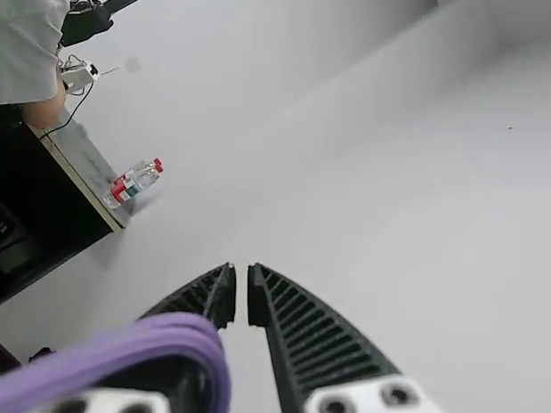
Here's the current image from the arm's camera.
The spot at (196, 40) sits 140.6 centimeters from the camera.
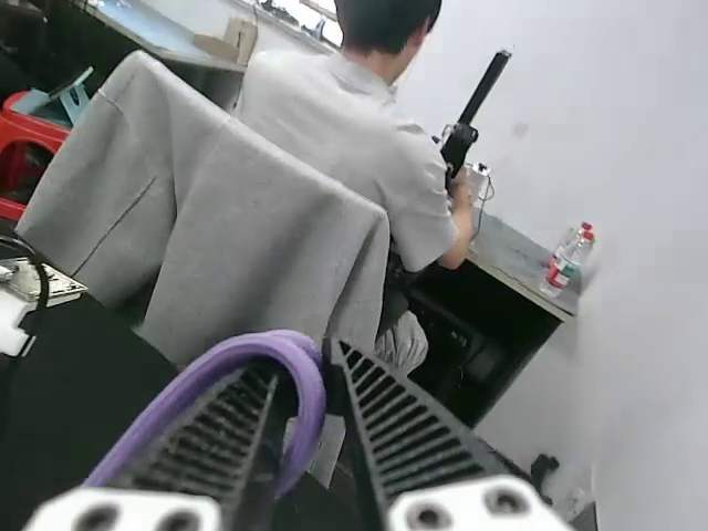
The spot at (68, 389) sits 46.5 centimeters from the camera.
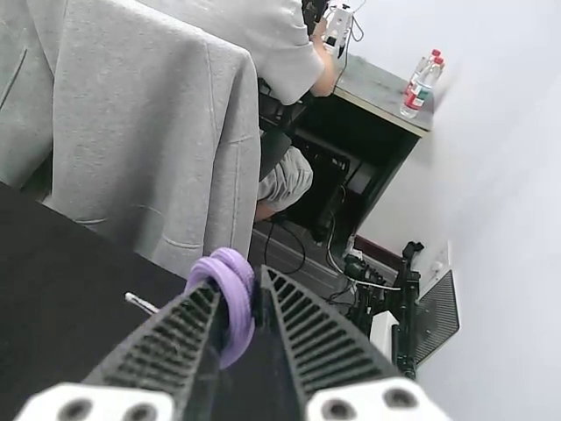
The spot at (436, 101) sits 160.3 centimeters from the camera.
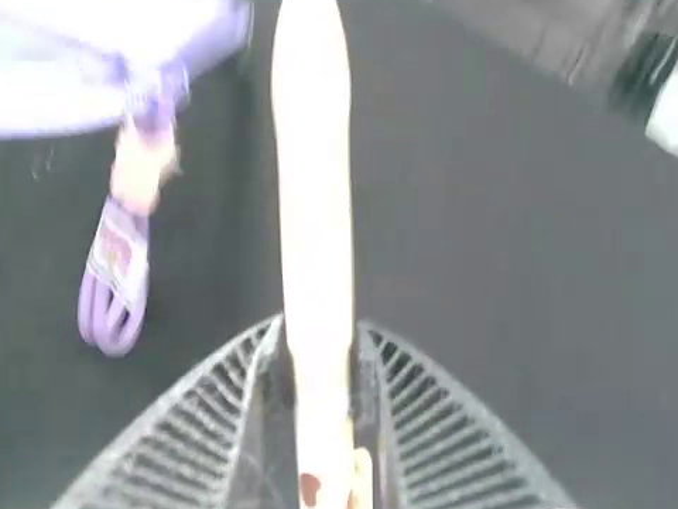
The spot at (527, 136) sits 37.6 centimeters from the camera.
